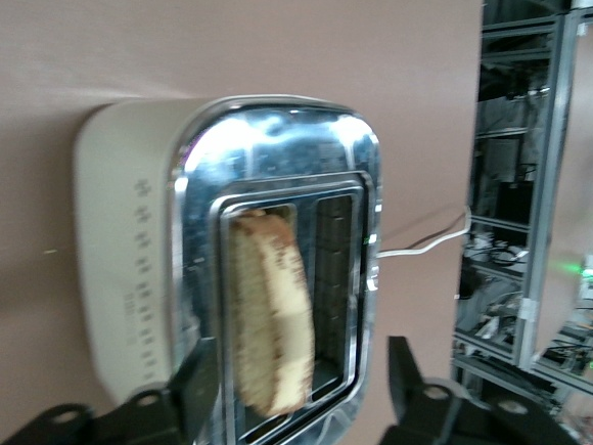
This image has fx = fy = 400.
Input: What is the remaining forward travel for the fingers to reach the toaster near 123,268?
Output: Approximately 6.3 cm.
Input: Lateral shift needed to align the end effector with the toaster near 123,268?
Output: Best guess: 10.6 cm to the left.
